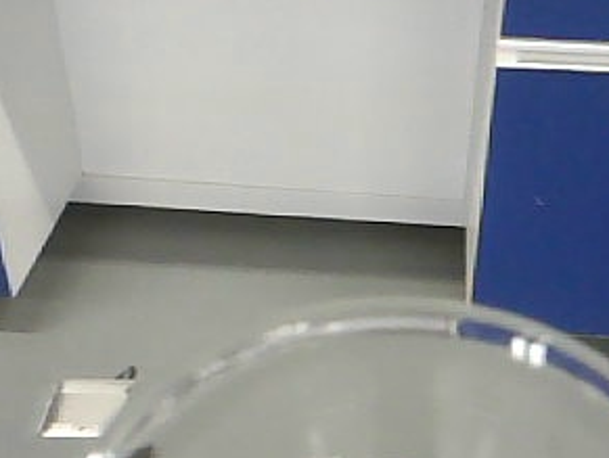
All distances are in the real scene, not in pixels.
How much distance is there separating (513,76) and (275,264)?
0.66m

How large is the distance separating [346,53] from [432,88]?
0.492ft

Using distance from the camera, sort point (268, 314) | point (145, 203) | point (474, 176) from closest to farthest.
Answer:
point (474, 176) < point (268, 314) < point (145, 203)

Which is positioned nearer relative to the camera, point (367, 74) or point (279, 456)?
point (279, 456)

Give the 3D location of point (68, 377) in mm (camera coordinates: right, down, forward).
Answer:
(-347, 221, 1566)

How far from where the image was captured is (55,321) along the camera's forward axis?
5.518 ft

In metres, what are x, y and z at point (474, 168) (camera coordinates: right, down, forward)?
(0.258, -0.093, 1.570)

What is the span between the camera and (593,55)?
4.120ft

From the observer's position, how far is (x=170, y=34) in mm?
1703

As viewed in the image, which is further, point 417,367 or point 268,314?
point 268,314

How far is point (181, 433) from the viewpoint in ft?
0.35

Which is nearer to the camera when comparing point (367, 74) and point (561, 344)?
point (561, 344)

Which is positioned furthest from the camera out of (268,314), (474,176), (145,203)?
(145,203)

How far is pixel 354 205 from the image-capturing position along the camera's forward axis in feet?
6.03

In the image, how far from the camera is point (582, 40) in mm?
1248

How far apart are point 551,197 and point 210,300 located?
61.9 cm

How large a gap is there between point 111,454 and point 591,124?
127.2cm

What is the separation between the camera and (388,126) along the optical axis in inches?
68.53

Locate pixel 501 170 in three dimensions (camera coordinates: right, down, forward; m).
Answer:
(0.260, -0.078, 1.358)

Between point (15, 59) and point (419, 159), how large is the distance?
65.6cm

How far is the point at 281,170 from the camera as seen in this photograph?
5.973 ft

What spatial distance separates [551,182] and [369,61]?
1.437ft

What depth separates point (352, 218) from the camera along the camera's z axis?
185.8 cm
